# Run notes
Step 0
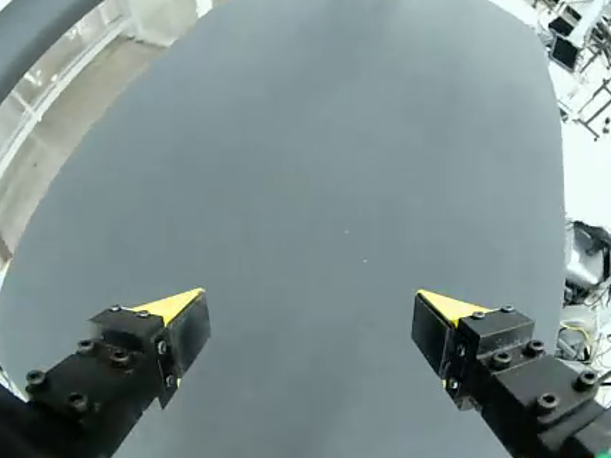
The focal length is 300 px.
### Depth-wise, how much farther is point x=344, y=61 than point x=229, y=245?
Something like 0.096 m.

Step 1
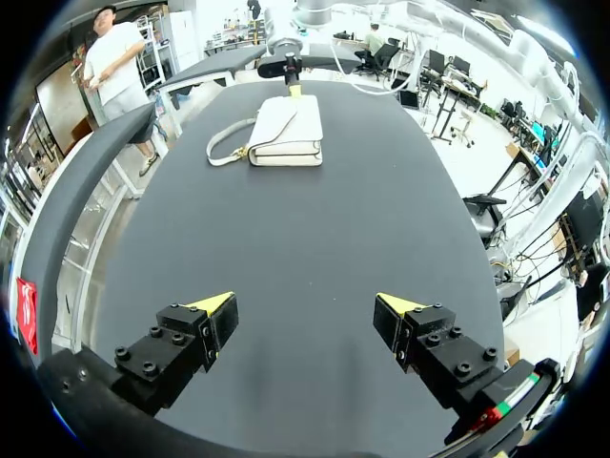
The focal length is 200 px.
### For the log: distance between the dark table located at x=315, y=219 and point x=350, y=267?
Close to 0.091 m.

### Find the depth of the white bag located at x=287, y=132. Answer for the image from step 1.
Close to 0.349 m.

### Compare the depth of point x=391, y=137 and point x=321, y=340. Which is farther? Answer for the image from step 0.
Point x=391, y=137 sits farther back.

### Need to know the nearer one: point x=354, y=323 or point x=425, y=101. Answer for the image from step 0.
Point x=354, y=323 sits closer.

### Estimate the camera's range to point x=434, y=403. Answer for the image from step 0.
It's about 0.264 m away.

